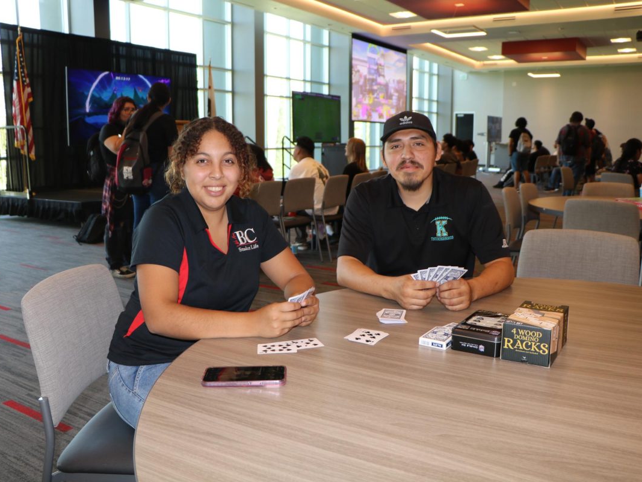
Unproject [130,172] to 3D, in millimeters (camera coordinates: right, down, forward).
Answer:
(-1527, -549, 4726)

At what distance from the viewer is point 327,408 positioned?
113 cm

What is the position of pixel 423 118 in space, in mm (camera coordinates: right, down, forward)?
(419, -496, 2387)

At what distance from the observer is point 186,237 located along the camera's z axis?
5.61 ft

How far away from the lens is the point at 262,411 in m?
1.12

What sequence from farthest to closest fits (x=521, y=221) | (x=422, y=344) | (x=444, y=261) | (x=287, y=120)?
(x=287, y=120), (x=521, y=221), (x=444, y=261), (x=422, y=344)

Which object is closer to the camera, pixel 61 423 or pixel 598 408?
pixel 598 408

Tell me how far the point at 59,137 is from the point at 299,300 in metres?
9.10

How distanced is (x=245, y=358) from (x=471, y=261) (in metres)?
1.31

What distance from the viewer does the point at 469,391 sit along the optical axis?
1.21 metres

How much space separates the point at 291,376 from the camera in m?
1.28

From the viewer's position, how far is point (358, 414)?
3.63ft

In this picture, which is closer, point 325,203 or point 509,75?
point 325,203

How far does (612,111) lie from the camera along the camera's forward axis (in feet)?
62.3

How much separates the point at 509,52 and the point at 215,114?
7607 mm

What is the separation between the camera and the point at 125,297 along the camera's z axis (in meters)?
4.67

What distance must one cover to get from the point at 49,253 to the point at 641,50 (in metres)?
15.6

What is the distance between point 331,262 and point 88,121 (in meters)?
5.62

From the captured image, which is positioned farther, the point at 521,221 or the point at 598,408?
the point at 521,221

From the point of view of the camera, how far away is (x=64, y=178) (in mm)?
9676

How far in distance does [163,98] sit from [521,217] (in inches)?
125

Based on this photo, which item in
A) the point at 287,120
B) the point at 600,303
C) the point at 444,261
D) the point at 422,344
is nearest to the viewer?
the point at 422,344

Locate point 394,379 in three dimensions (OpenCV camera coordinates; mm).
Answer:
(159, 299, 1271)
